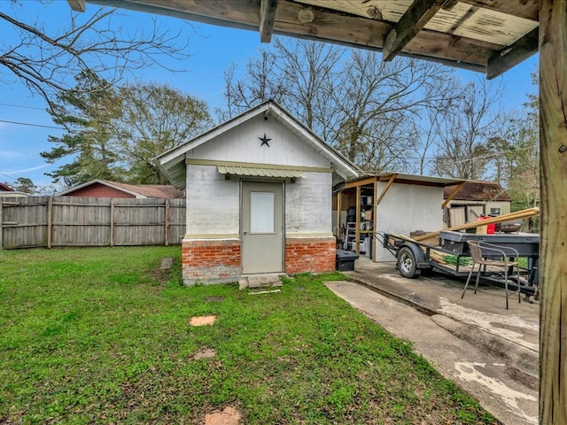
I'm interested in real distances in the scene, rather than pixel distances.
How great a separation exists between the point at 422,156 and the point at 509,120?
495 centimetres

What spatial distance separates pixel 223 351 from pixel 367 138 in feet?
47.8

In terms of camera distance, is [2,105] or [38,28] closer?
[38,28]

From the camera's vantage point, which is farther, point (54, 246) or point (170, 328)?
point (54, 246)

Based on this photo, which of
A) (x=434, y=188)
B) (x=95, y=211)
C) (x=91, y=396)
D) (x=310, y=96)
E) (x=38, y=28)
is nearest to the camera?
(x=91, y=396)

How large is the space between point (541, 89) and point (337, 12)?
3.17 feet

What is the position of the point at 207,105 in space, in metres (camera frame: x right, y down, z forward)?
(-5.92, -8.35, 20.58)

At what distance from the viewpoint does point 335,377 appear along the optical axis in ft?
8.91

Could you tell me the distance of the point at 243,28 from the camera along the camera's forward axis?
140cm

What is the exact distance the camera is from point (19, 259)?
8.36 metres

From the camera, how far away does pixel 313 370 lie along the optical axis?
2836 mm

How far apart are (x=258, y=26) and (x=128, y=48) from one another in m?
3.34

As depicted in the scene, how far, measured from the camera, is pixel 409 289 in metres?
5.66

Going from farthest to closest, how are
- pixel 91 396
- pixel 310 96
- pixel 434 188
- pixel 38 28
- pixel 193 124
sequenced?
pixel 193 124, pixel 310 96, pixel 434 188, pixel 38 28, pixel 91 396

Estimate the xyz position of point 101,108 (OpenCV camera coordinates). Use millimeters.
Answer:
(-2878, -1646, 4160)

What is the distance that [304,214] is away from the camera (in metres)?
6.84

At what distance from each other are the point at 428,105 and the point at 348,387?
1602 cm

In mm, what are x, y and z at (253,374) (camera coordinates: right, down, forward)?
(-312, 1710, 2768)

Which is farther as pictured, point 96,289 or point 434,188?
point 434,188

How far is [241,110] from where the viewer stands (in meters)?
16.5

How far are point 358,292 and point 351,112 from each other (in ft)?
41.6

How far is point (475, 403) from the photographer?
2344 mm

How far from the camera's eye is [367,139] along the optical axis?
602 inches
